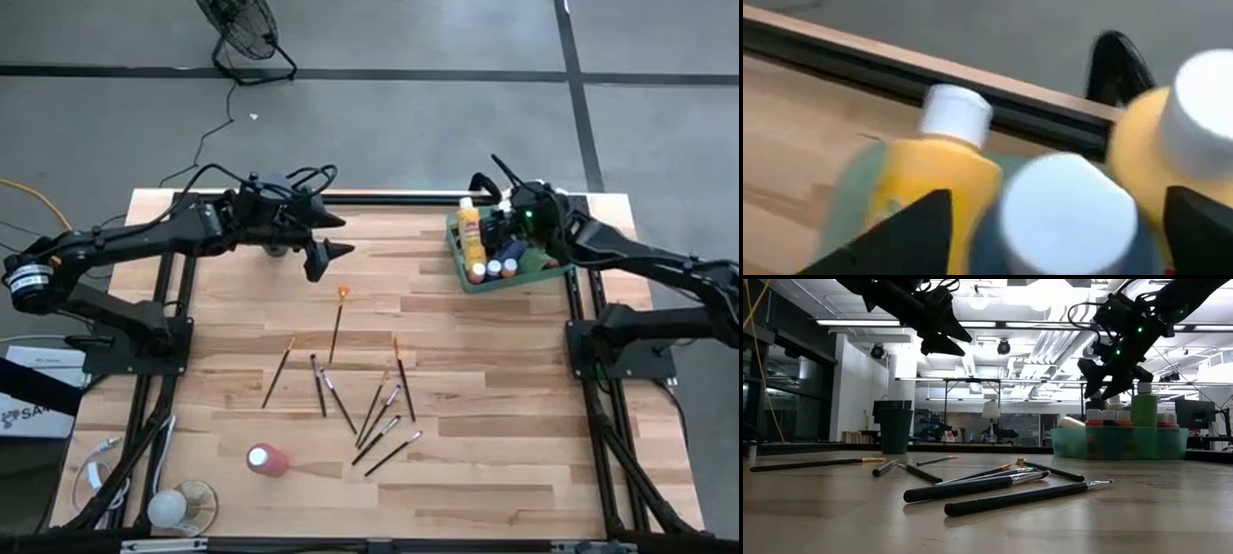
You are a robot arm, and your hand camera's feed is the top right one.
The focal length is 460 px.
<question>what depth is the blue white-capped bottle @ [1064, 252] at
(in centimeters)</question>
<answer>8.8</answer>
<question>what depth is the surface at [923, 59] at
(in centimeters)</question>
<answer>32.1</answer>
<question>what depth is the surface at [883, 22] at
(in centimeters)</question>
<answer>156.2</answer>
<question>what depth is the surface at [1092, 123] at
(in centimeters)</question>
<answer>27.7</answer>
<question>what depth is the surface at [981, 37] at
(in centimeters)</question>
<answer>149.1</answer>
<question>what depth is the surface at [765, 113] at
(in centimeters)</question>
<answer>31.9</answer>
